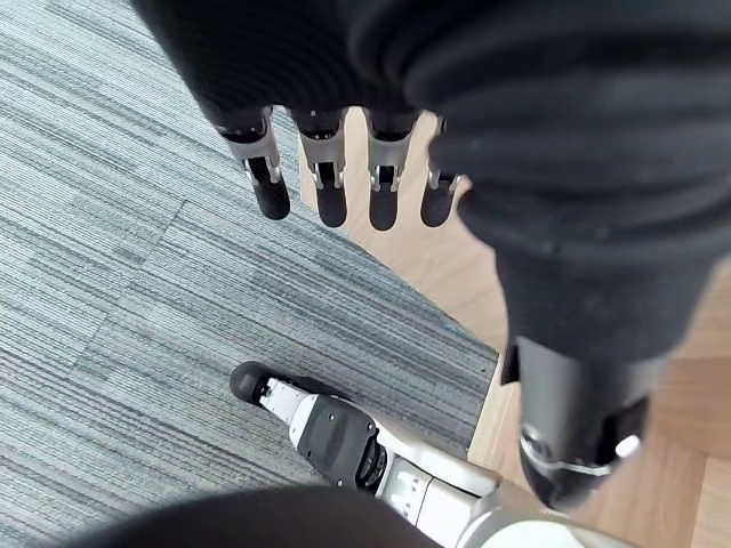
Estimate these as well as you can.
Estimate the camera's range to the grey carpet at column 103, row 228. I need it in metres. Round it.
0.52 metres
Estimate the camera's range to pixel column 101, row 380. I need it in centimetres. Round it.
47 centimetres
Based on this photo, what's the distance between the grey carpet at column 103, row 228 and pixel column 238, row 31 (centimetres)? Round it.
62 centimetres
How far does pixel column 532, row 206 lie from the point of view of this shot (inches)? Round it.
2 inches
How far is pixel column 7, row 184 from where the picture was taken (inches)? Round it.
20 inches
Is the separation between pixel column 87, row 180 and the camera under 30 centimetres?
no
